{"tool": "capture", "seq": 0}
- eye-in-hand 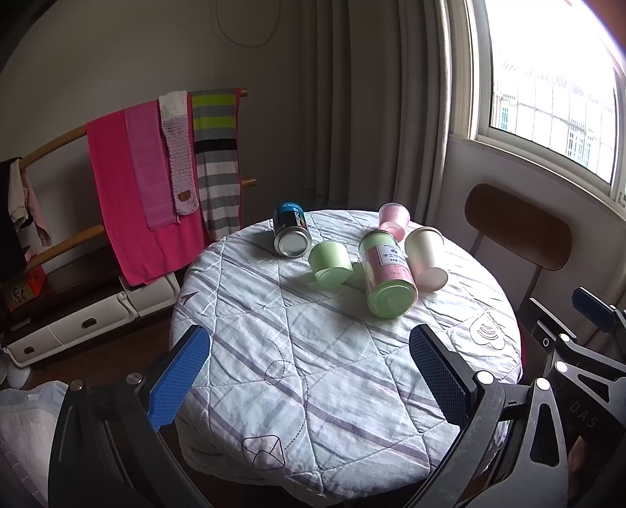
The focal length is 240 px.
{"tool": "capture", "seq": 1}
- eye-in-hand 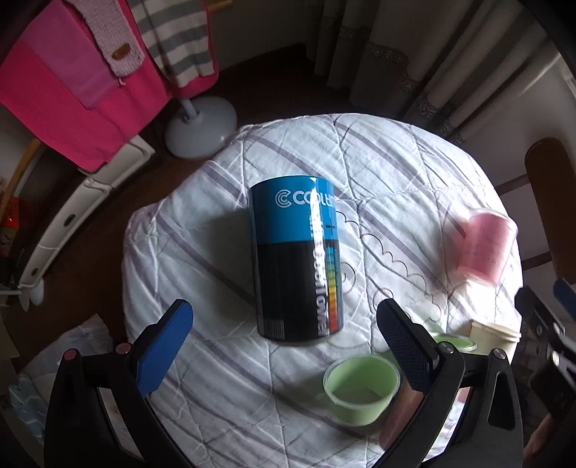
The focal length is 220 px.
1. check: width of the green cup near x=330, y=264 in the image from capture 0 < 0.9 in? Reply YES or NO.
NO.
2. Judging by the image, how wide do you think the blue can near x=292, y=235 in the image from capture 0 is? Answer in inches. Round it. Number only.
2
